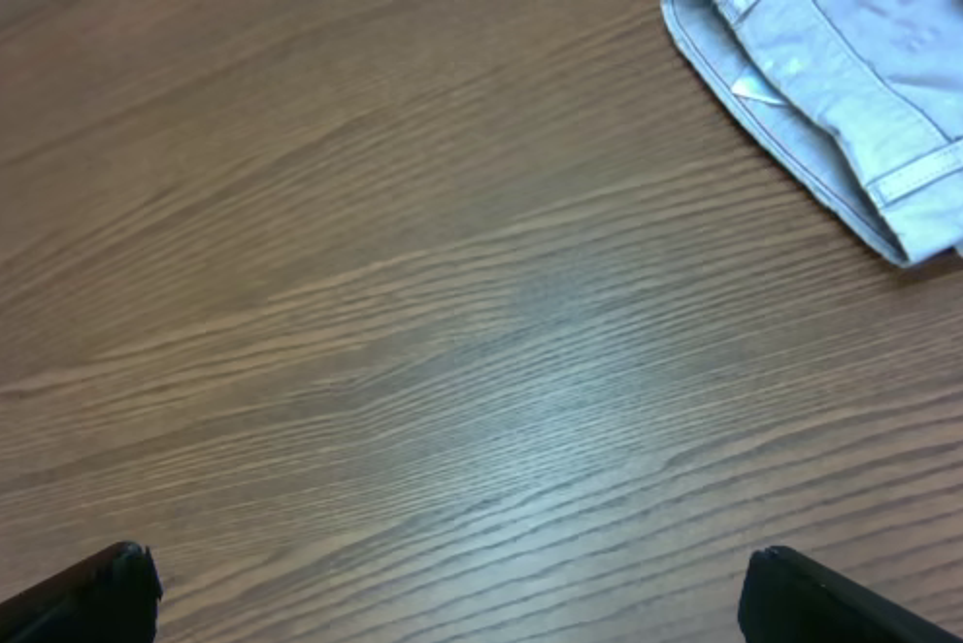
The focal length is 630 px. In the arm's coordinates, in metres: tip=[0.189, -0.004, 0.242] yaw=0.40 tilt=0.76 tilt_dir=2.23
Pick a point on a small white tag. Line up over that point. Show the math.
Small white tag: pixel (750, 86)
Going straight down, the gripper lands at: (561, 552)
Offset right in the image ≈ 0.120 m
Offset up in the image ≈ 0.256 m
Image right, in the arm's axes = (cos(yaw), sin(yaw)) = (cos(0.40), sin(0.40)) = (0.921, 0.389)
Image up, in the arm's axes = (-sin(yaw), cos(yaw)) = (-0.389, 0.921)
Move = offset right × image right + offset up × image up = 0.120 × (0.921, 0.389) + 0.256 × (-0.389, 0.921) = (0.011, 0.282) m
New position = tip + move = (0.189, -0.004) + (0.011, 0.282) = (0.200, 0.278) m
Length of the move = √(0.011² + 0.282²) = 0.282 m
Lined up already (within 0.02 m)? 0.282 ≥ 0.02, so no
